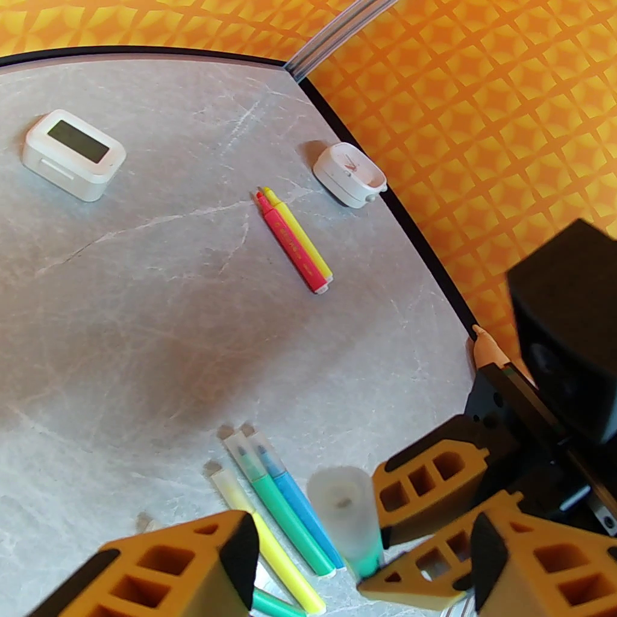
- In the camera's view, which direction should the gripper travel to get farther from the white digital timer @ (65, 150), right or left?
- Right
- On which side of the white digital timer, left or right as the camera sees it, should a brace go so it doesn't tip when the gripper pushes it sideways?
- Left
